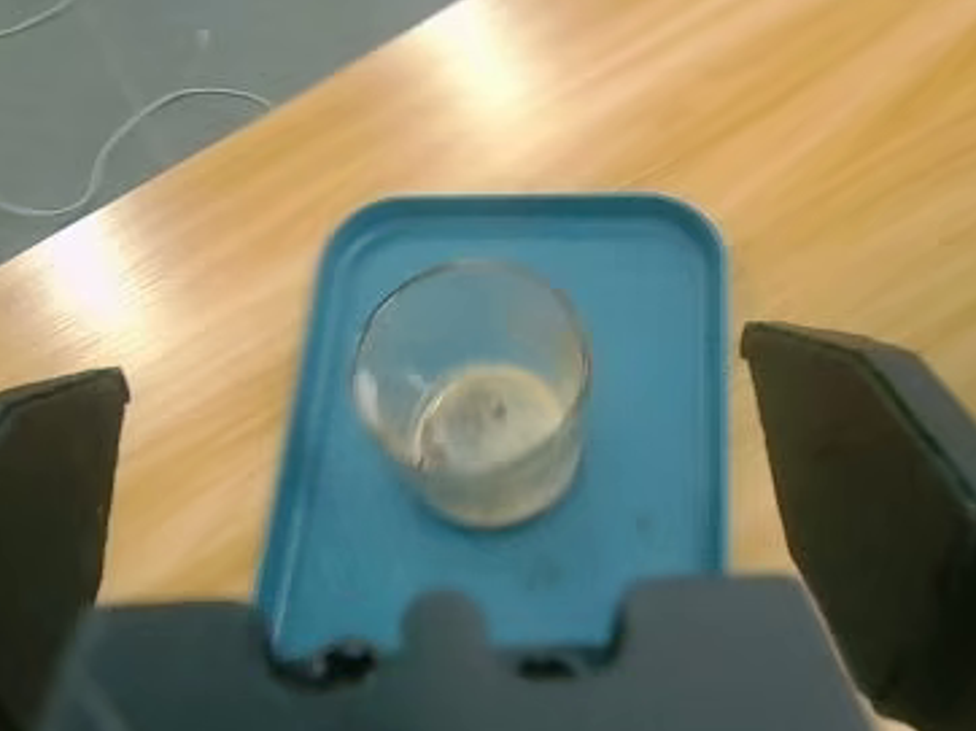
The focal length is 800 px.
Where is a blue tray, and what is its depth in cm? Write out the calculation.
Location: (357, 548)
Edges: (290, 428), (724, 422)
Size in the image = √((724 − 290)² + (428 − 422)²) = 434 px
Actual size ≈ 16.9 cm
Depth = focal length × actual size / size in the image = 800 × 16.9 / 434 = 31.2 cm
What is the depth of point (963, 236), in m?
0.309
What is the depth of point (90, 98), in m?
1.500
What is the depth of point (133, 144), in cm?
144.0
